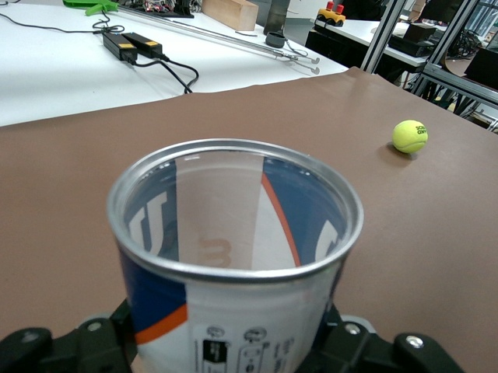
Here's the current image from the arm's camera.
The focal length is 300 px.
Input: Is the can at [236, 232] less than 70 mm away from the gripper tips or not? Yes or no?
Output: Yes.
